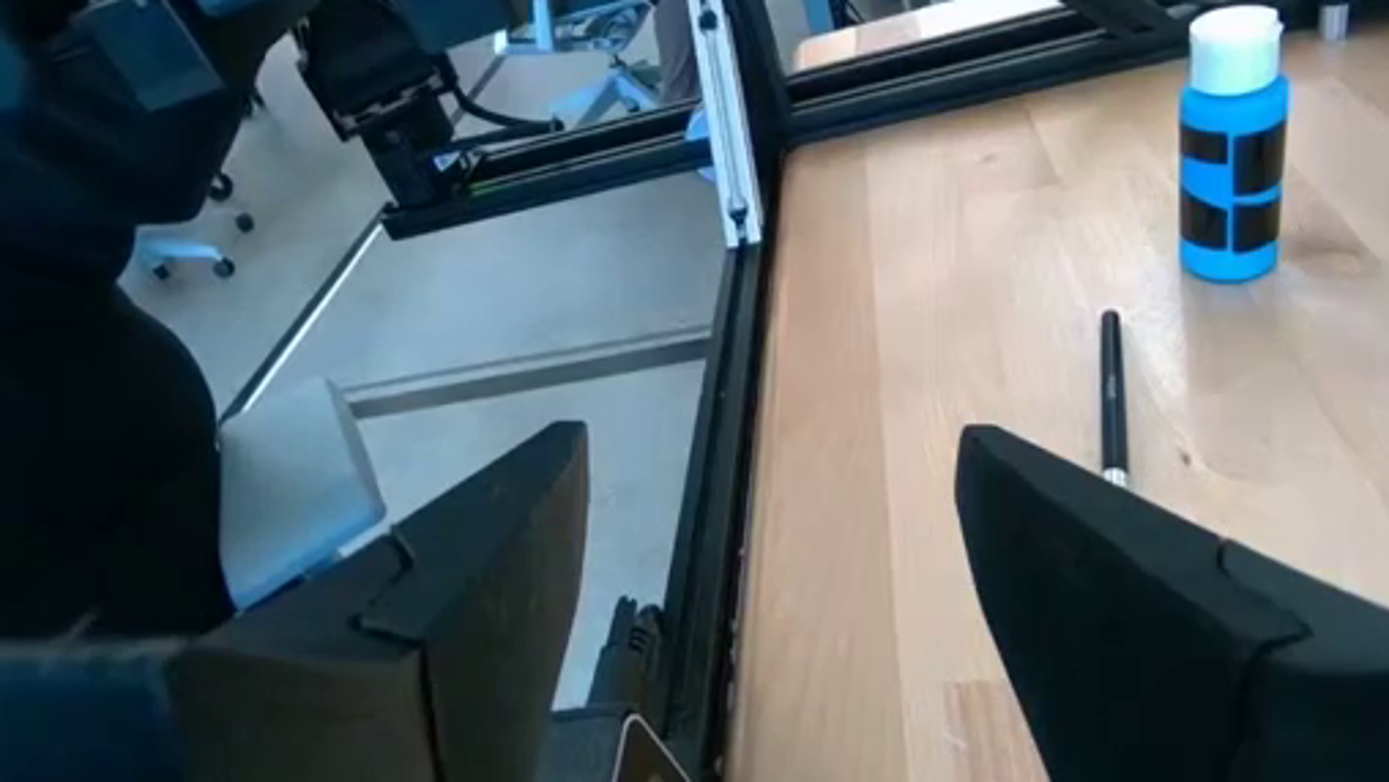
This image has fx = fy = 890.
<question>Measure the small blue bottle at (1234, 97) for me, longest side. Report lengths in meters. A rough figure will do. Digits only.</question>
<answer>0.10</answer>
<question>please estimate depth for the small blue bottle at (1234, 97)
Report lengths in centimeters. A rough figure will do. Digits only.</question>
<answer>30</answer>
